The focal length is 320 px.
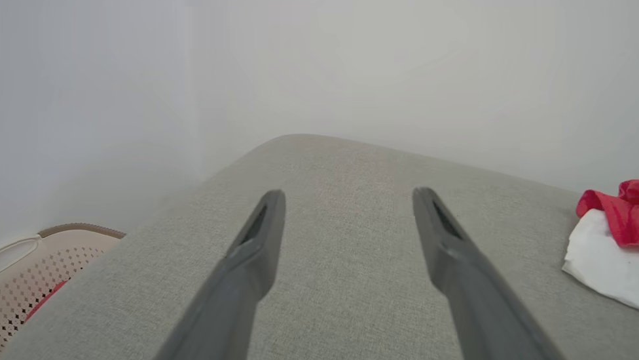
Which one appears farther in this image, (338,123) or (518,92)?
(338,123)

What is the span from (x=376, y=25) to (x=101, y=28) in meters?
0.507

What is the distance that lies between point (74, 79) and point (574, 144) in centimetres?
92.8

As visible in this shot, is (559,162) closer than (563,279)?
No

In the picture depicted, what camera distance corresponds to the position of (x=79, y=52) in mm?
578

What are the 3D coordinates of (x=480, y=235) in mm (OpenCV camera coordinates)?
(170, 59, 335)

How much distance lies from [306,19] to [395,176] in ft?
1.287

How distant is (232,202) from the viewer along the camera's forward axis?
1.284 feet

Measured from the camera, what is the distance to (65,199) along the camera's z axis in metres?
0.654

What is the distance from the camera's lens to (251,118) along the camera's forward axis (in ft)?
2.617

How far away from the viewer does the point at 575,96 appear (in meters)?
0.527

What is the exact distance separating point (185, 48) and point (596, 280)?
0.851 metres

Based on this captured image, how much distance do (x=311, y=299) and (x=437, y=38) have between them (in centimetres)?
50.7

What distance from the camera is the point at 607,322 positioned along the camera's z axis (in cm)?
24.9

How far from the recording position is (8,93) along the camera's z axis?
51.1 centimetres

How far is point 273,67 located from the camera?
27.88 inches

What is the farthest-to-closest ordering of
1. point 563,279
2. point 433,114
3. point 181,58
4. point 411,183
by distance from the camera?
point 181,58 → point 433,114 → point 411,183 → point 563,279

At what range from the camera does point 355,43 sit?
24.28 inches

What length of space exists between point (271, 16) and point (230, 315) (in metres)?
0.694

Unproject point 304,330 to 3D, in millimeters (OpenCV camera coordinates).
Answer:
(-11, 115, 262)

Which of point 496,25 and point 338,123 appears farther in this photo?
point 338,123

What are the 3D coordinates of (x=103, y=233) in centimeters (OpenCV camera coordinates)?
(-42.0, 10.4, 67.9)

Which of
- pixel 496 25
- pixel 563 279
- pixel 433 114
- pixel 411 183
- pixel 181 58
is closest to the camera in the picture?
pixel 563 279
